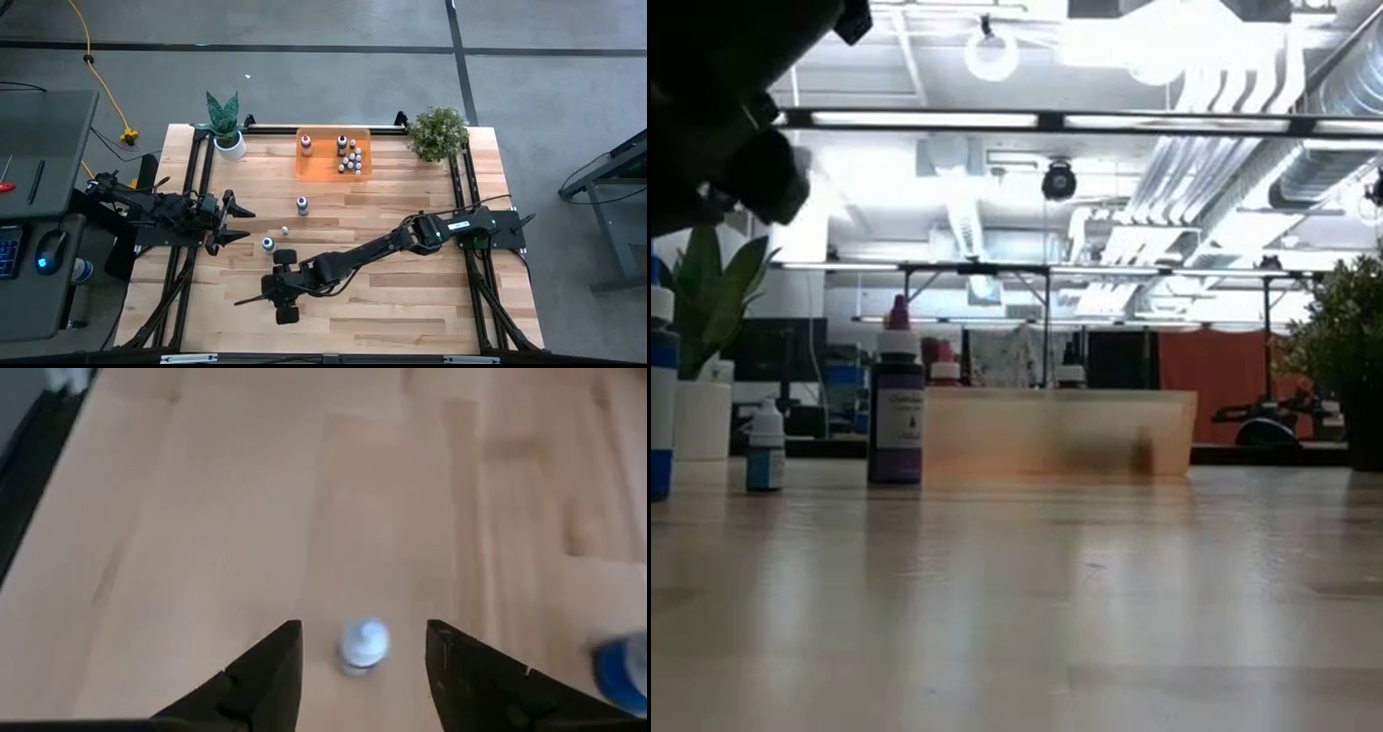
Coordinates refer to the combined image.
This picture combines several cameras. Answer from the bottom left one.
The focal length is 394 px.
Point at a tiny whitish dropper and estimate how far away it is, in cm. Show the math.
Pixel: (363, 644)
Opposite edges: (340, 645), (388, 645)
Apparent size = 388 − 340 = 48 px
True size ≈ 1.8 cm
Depth = focal length × true size / apparent size = 394 × 1.8 / 48 = 14.8 cm
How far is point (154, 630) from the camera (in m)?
0.176
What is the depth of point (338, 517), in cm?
20.2
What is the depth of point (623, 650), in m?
0.164
